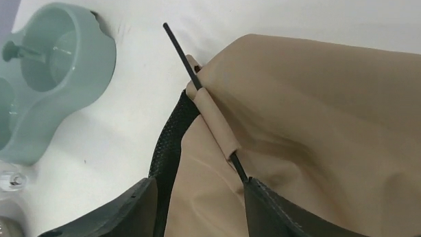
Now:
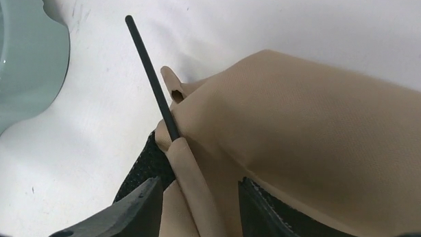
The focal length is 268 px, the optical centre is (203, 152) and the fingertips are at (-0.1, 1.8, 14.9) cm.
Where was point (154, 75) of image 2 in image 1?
[183, 55]
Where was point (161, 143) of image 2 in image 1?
[190, 94]
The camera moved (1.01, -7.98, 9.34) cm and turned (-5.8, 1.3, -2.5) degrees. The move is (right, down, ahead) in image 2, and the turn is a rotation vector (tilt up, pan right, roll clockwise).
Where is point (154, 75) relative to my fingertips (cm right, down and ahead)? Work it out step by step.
Same point in image 1: (183, 55)
Lens distortion: small
Corrected for the turn = (183, 55) rotated by (5.8, -1.3, 2.5) degrees = (181, 22)
Disparity in y = 22 - 75 = -53 px
Pixels from centre = 22 - 152 = -130 px
Depth = (focal length × move down - pixels from centre × move ahead) / disparity = (268 × (-7.98) - (-130) × 9.34) / (-53) = (-2138.64 - (-1214.2)) / (-53) = -924.44 / (-53) = 17.4 cm
Right of the camera = (x - centre x) × depth / focal length = (154 - 203) × 17.4 / 268 = -3.2 cm
Down from the camera = (y - centre y) × depth / focal length = (75 - 152) × 17.4 / 268 = -5.0 cm
From the fingertips = (right, down, depth) - fingertips = (-3.2, -5.0, 17.4) - (-0.1, 1.8, 14.9) = (-3.1, -6.8, 2.5) cm
Is that point where the fingertips would close? no
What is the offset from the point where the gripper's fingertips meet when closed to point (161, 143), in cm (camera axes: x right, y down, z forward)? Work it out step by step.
Same point in image 1: (190, 94)
Lens distortion: small
Corrected for the turn = (190, 94) rotated by (5.8, -1.3, 2.5) degrees = (187, 64)
Disparity in y = 64 - 143 = -79 px
Pixels from centre = 64 - 152 = -88 px
Depth = (focal length × move down - pixels from centre × move ahead) / disparity = (268 × (-7.98) - (-88) × 9.34) / (-79) = (-2138.64 - (-821.92)) / (-79) = -1316.72 / (-79) = 16.7 cm
Right of the camera = (x - centre x) × depth / focal length = (161 - 203) × 16.7 / 268 = -2.6 cm
Down from the camera = (y - centre y) × depth / focal length = (143 - 152) × 16.7 / 268 = -0.6 cm
From the fingertips = (right, down, depth) - fingertips = (-2.6, -0.6, 16.7) - (-0.1, 1.8, 14.9) = (-2.5, -2.4, 1.8) cm
Is that point where the fingertips would close? no
